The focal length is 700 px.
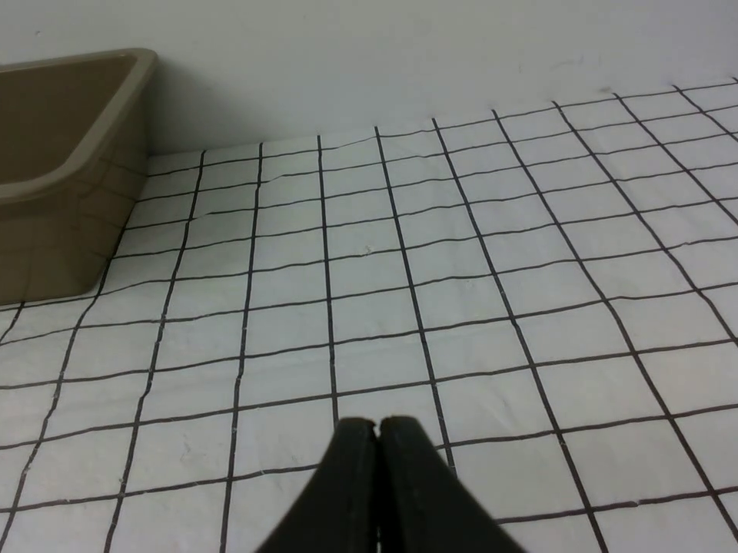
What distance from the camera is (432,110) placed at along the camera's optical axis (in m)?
0.617

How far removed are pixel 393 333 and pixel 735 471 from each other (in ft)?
0.553

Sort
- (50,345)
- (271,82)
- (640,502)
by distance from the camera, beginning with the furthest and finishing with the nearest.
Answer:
(271,82)
(50,345)
(640,502)

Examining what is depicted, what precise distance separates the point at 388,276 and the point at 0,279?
234mm

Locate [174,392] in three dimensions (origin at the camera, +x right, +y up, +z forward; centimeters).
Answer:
(-9.9, -5.9, 35.0)

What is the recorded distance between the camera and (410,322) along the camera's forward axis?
385mm

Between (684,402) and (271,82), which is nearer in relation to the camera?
(684,402)

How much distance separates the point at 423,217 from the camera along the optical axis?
1.574ft

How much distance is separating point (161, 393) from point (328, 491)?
29.2 cm

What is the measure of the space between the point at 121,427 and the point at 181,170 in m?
0.292

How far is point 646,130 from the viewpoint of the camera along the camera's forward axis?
0.561 meters

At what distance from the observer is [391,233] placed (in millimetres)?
466

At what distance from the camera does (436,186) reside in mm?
516

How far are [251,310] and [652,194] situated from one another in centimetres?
27.9

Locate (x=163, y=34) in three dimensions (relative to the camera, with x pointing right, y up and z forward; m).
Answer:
(-0.163, 0.192, 0.549)

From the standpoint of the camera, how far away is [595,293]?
394 millimetres

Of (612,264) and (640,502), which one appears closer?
(640,502)

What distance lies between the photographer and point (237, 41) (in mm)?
559

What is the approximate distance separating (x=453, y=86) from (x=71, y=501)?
0.451 meters

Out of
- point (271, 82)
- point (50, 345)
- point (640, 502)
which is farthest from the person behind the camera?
point (271, 82)

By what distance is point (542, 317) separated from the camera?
380 millimetres

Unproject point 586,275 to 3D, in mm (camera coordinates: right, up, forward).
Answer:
(126, 1, 409)

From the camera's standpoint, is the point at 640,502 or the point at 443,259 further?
the point at 443,259
